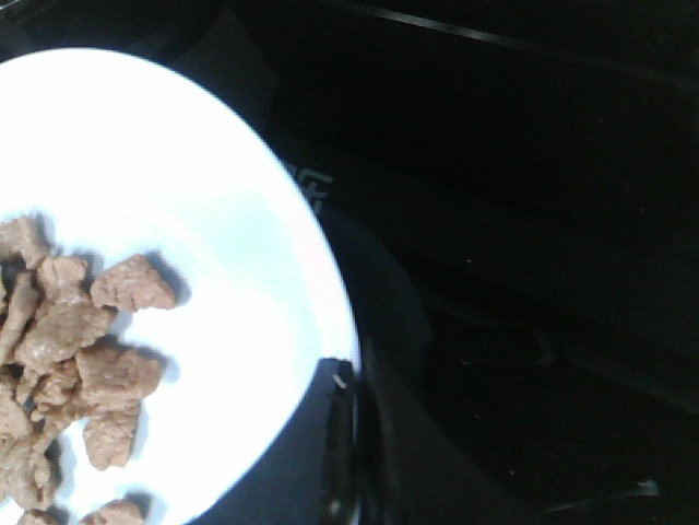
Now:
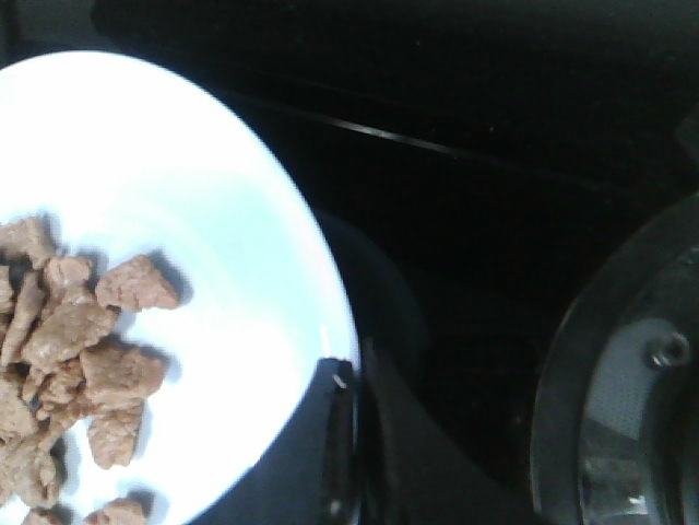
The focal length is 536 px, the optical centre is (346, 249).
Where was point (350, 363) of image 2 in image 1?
on the gripper
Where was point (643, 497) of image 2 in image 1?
out of view
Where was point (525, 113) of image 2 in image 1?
out of view
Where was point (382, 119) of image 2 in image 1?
out of view
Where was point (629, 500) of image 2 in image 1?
out of view
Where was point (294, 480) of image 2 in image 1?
on the gripper
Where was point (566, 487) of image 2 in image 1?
out of view
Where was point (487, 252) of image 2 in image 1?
out of view
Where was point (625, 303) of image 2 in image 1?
out of view
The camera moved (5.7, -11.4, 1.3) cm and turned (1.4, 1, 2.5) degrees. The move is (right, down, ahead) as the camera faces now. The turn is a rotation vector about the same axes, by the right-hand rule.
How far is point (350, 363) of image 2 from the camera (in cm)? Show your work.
Match in image 1: it moves with the camera, so can't triangulate
Depth ≈ 10.6 cm
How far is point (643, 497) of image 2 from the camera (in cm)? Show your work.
Match in image 1: out of view, so can't triangulate
Depth ≈ 13.9 cm
